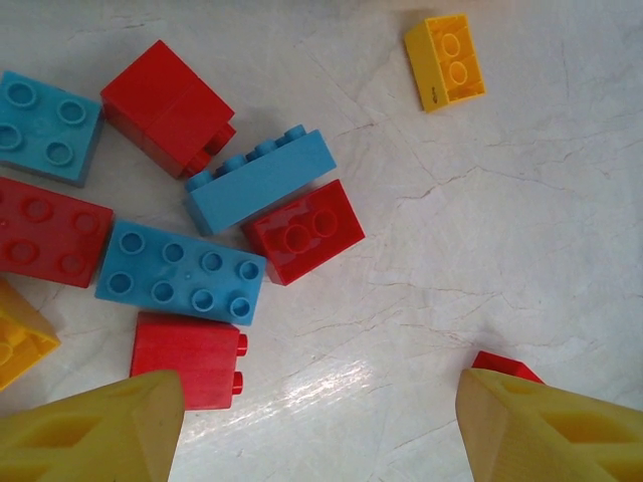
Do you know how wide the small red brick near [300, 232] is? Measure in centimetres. roughly 3.2 centimetres
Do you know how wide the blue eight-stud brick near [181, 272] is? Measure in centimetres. roughly 3.1 centimetres
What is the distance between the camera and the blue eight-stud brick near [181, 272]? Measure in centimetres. About 16.1 centimetres.
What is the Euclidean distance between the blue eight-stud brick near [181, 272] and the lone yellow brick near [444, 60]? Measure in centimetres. They're about 18.4 centimetres apart.
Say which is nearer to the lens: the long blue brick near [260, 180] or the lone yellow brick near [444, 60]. Going with the long blue brick.
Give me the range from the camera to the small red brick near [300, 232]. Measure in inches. Around 7.2 inches.
